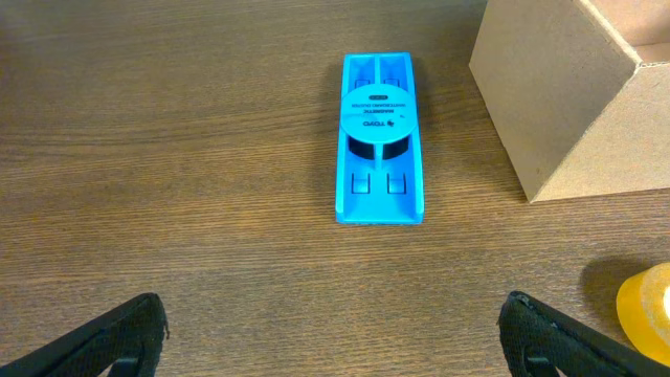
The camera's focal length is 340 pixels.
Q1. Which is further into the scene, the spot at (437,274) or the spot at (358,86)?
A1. As for the spot at (437,274) and the spot at (358,86), the farther away is the spot at (358,86).

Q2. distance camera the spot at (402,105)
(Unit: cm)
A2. Looking through the camera, the spot at (402,105) is about 22.8 centimetres away.

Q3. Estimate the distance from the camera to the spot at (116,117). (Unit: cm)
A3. The spot at (116,117) lies at roughly 28.4 centimetres from the camera.

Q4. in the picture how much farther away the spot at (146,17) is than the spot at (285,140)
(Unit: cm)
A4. The offset in depth of the spot at (146,17) relative to the spot at (285,140) is 10.7 centimetres.

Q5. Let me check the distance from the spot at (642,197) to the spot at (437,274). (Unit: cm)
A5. The real-world distance between the spot at (642,197) and the spot at (437,274) is approximately 13.8 centimetres.

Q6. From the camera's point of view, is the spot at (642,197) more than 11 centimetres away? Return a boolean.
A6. true

